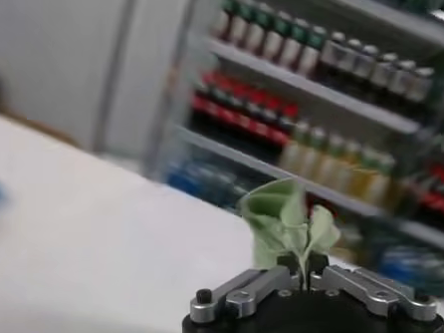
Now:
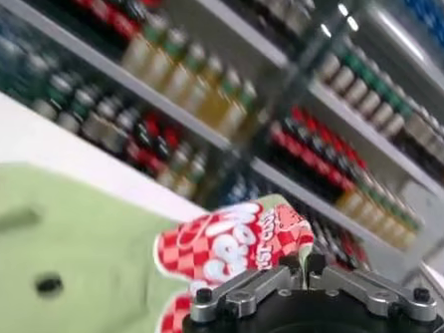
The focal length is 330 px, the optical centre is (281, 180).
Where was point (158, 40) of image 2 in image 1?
[305, 140]
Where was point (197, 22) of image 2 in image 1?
[326, 113]
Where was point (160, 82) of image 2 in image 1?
[312, 172]
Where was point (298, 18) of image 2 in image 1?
[417, 89]
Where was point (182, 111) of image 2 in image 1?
[333, 191]
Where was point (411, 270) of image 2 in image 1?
out of view
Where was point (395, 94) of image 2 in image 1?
out of view
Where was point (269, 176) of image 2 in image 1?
[420, 234]
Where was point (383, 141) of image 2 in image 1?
out of view
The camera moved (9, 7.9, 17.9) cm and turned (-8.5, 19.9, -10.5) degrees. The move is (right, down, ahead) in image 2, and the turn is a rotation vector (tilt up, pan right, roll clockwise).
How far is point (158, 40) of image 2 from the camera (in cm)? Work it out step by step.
Match in image 1: (305, 140)
Lens distortion: small
Without the rotation = (305, 140) rotated by (8.5, -19.9, 10.5) degrees = (200, 81)
Parallax in x = 200 − 158 = 42 px
Pixels from centre = 200 − 281 = -81 px
Depth = (focal length × move right − pixels from centre × move ahead) / parallax = (330 × 9 − (-81) × 17.9) / 42 = (2970 − (-1449.9)) / 42 = 4419.9 / 42 = 105.2 cm
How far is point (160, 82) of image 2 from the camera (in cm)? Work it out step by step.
Match in image 1: (312, 172)
Lens distortion: small
Without the rotation = (312, 172) rotated by (8.5, -19.9, 10.5) degrees = (201, 117)
Parallax in x = 201 − 160 = 41 px
Pixels from centre = 201 − 281 = -80 px
Depth = (focal length × move right − pixels from centre × move ahead) / parallax = (330 × 9 − (-80) × 17.9) / 41 = (2970 − (-1432)) / 41 = 4402 / 41 = 107.4 cm
